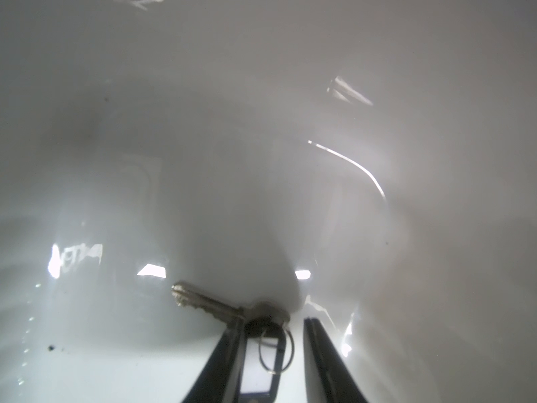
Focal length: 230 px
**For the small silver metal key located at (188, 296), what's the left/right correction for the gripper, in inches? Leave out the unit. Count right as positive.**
-1.5

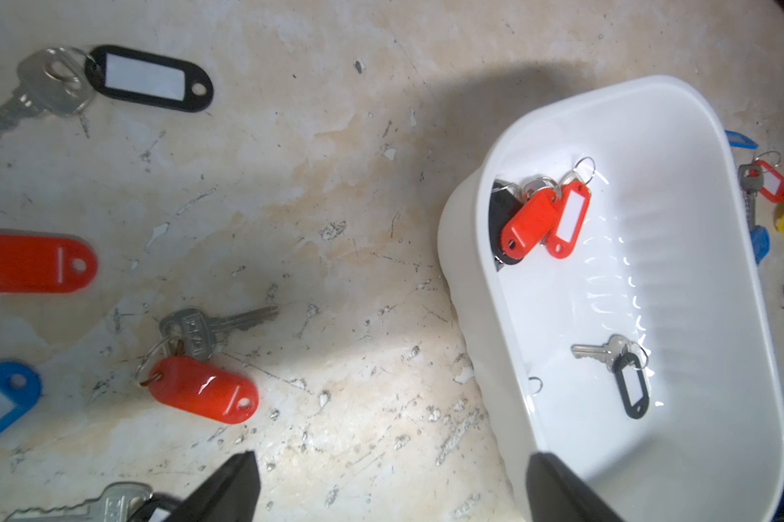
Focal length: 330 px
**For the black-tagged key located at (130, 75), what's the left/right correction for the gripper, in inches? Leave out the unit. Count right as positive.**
-4.8

